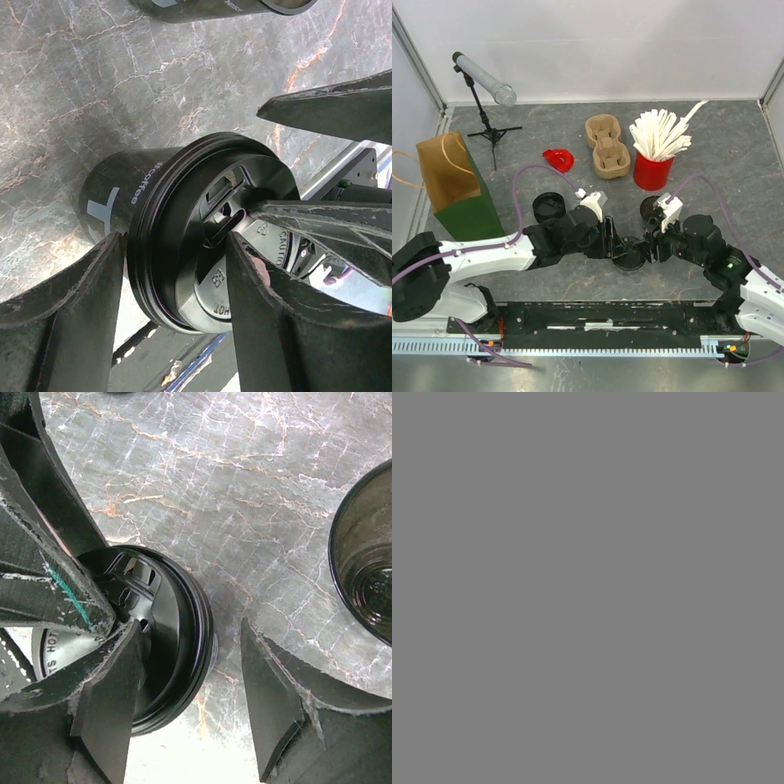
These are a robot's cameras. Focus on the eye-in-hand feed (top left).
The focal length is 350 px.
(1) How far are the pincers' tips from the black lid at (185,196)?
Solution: 29 millimetres.
